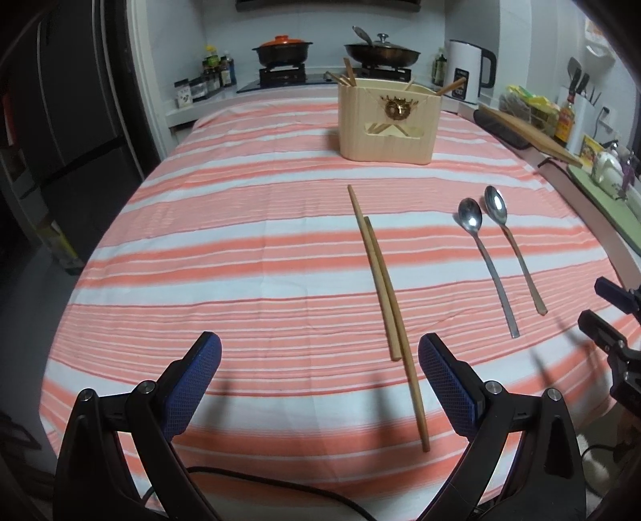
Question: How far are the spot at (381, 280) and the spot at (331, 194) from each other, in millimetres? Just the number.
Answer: 145

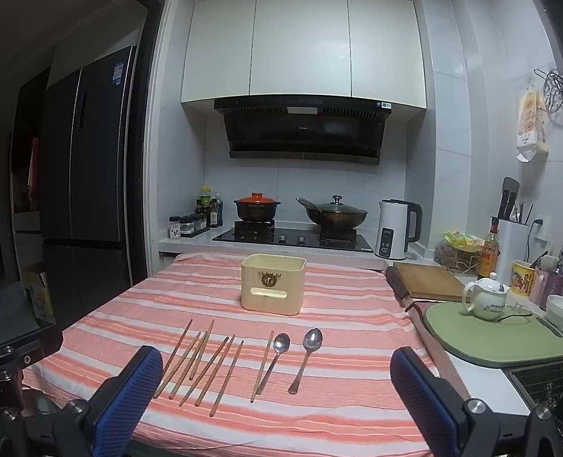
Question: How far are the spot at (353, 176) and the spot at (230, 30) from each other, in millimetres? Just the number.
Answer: 1136

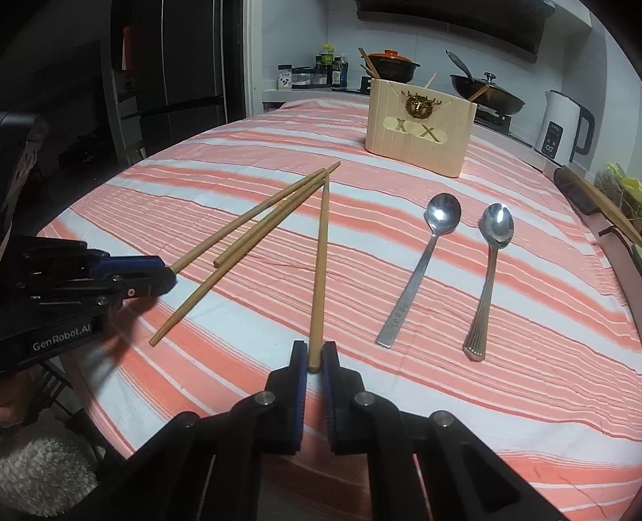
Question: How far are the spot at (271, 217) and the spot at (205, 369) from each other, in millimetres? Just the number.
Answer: 142

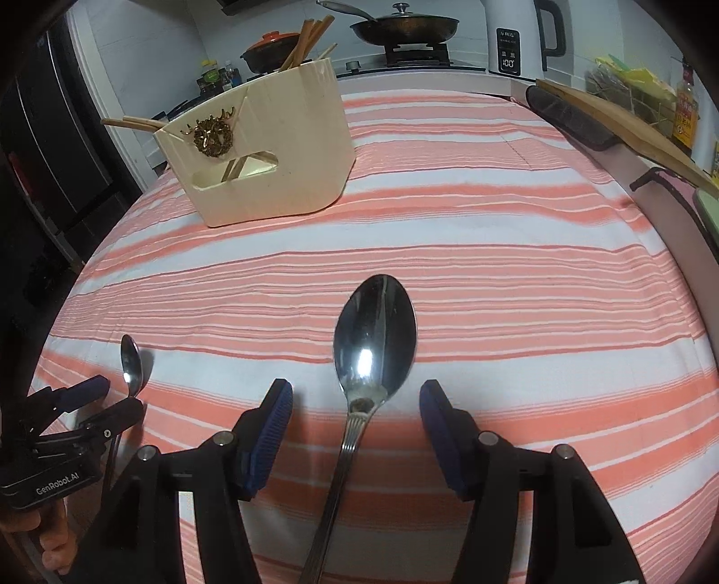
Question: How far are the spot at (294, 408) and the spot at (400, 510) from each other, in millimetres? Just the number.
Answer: 72

